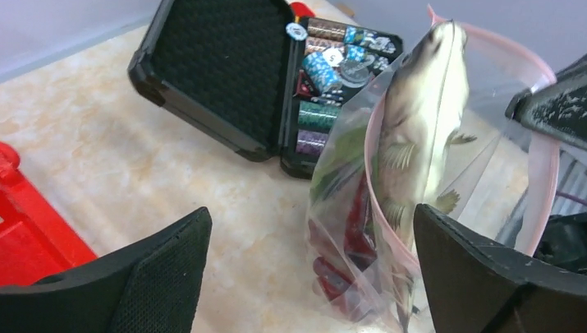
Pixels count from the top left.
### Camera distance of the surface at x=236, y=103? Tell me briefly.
494 mm.

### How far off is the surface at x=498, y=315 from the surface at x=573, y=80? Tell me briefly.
Roughly 141 mm in a straight line.

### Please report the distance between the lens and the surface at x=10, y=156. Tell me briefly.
The camera is 242 mm from the surface at x=10, y=156.

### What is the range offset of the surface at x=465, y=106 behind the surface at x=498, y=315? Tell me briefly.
106 mm more distance.

